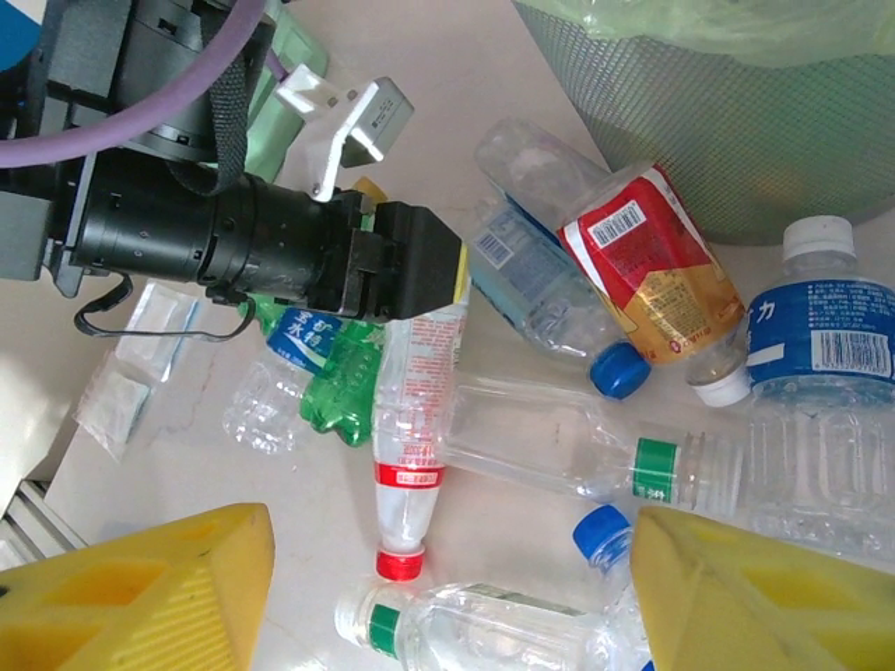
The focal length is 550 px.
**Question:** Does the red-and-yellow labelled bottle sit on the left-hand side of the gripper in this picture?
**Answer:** no

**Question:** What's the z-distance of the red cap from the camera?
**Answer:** The red cap sits about 34.4 centimeters away.

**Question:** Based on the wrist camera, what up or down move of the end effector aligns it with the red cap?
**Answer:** Jog 21.0 centimeters down.

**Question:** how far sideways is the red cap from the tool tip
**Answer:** Looks like 3.2 centimeters left.

